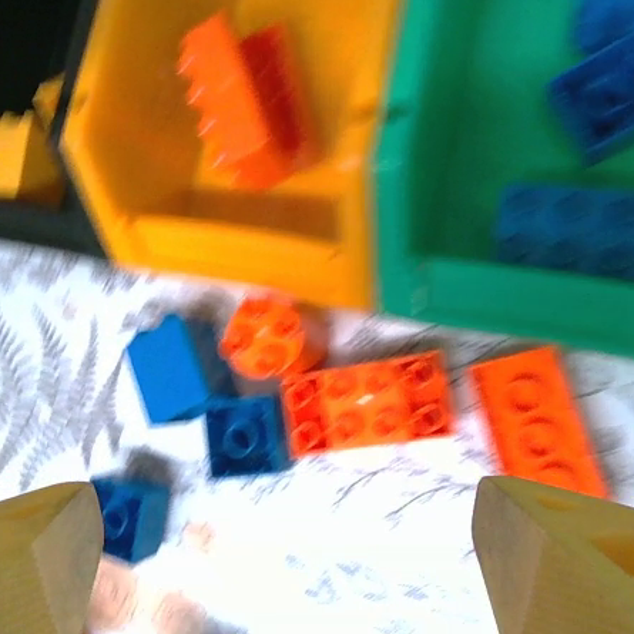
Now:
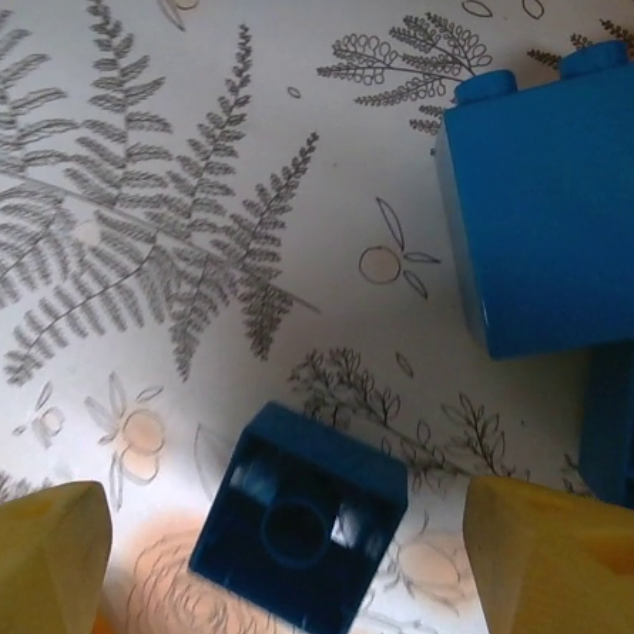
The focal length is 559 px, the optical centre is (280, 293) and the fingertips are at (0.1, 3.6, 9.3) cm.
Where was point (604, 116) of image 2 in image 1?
[167, 339]
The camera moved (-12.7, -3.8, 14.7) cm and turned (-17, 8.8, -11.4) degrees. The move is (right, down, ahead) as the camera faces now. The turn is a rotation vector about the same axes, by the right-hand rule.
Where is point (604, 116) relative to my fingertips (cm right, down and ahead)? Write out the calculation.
Same point in image 1: (167, 339)
Lens distortion: small
Without the rotation = (167, 339) rotated by (17, -8.8, 11.4) degrees = (79, 136)
Shift in x = 79 - 604 = -525 px
Pixels from centre = 79 - 280 = -201 px
Depth = (focal length * move right - pixels from centre * move ahead) / shift = (559 * (-12.7) - (-201) * 14.7) / (-525) = (-7099.3 - (-2954.7)) / (-525) = -4144.6 / (-525) = 7.9 cm
Right of the camera = (x - centre x) * depth / focal length = (604 - 280) * 7.9 / 559 = 4.6 cm
Down from the camera = (y - centre y) * depth / focal length = (116 - 293) * 7.9 / 559 = -2.5 cm
Offset = (right, down, depth) - fingertips = (4.6, -2.5, 7.9) - (0.1, 3.6, 9.3) = (4.5, -6.1, -1.4) cm
Between the fingers? no
